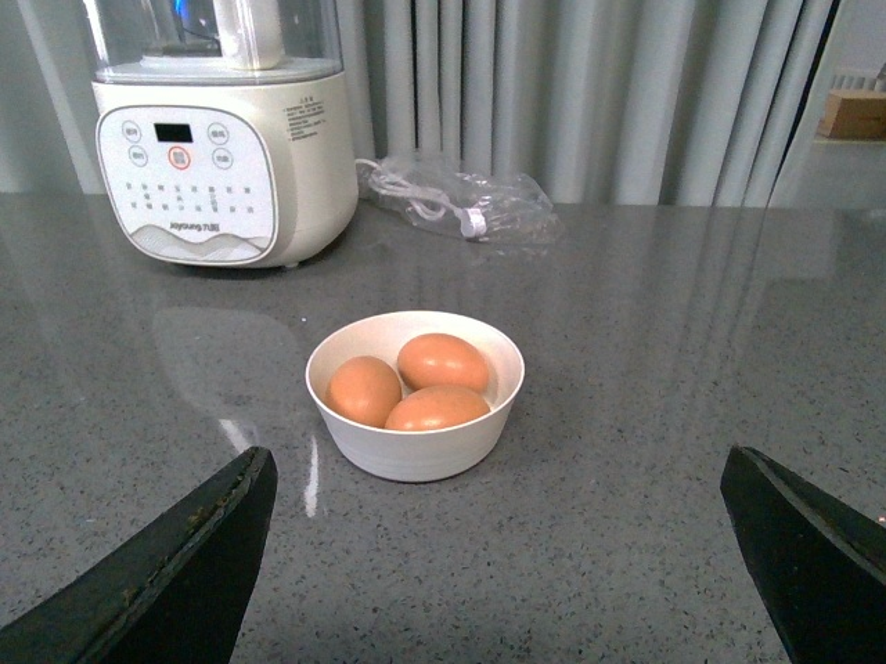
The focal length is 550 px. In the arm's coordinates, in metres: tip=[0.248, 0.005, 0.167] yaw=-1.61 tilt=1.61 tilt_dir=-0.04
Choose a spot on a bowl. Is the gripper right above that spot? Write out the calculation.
Bowl: pixel (417, 448)
Spot straight below the gripper: below the image
Error right in the image ≈ -0.023 m
Error up in the image ≈ 0.129 m
Image right, in the arm's axes = (cos(yaw), sin(yaw)) = (cos(-1.61), sin(-1.61)) = (-0.039, -0.999)
Image up, in the arm's axes = (-sin(yaw), cos(yaw)) = (0.999, -0.039)
Move = error right × image right + error up × image up = -0.023 × (-0.039, -0.999) + 0.129 × (0.999, -0.039) = (0.130, 0.018) m
Goal = tip + move = (0.248, 0.005) + (0.130, 0.018) = (0.378, 0.023) m
Distance to move = √(0.130² + 0.018²) = 0.131 m
Lined up (within 0.02 m)? 0.131 ≥ 0.02, so no
